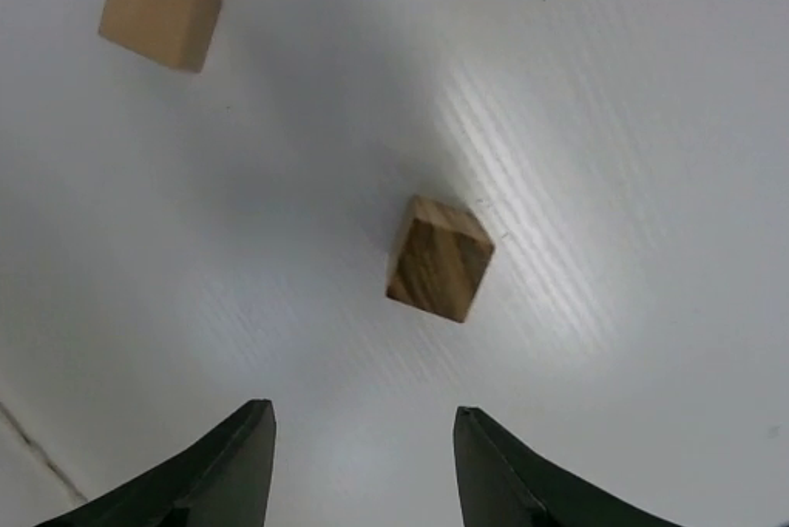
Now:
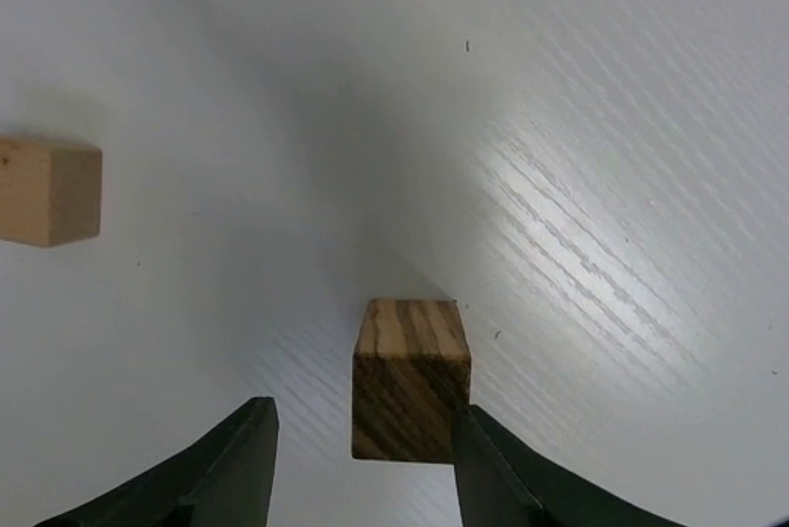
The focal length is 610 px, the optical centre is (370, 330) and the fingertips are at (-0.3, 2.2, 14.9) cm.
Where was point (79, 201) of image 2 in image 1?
[198, 38]
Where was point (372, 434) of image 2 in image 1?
[406, 282]
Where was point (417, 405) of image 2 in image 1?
[446, 269]
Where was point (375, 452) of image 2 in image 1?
[404, 295]
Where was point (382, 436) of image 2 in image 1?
[412, 285]
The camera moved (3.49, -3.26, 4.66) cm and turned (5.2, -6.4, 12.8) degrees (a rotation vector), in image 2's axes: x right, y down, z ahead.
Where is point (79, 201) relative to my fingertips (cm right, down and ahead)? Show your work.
Same point in image 1: (198, 38)
Lens distortion: small
Without the rotation = (198, 38) rotated by (-5.2, 6.4, -12.8) degrees = (224, 145)
Parallax in x = 224 - 79 = 145 px
Pixels from centre = 224 - 370 = -146 px
Depth = (focal length * move right - pixels from centre * move ahead) / parallax = (610 * 3.49 - (-146) * 4.66) / 145 = (2128.9 - (-680.36)) / 145 = 2809.26 / 145 = 19.4 cm
Right of the camera = (x - centre x) * depth / focal length = (79 - 370) * 19.4 / 610 = -9.3 cm
Down from the camera = (y - centre y) * depth / focal length = (201 - 330) * 19.4 / 610 = -4.1 cm
Offset = (right, down, depth) - fingertips = (-9.3, -4.1, 19.4) - (-0.3, 2.2, 14.9) = (-9.0, -6.3, 4.5) cm
Would the fingertips close on that exact spot? no
